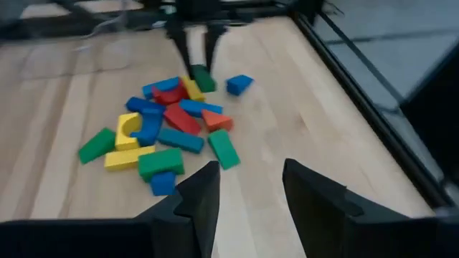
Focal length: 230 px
the long green block at pixel (160, 161) forward offset from the gripper tips along the tool axis:
19.2 centimetres
the long green block at pixel (160, 161) horizontal side vs hand:
left
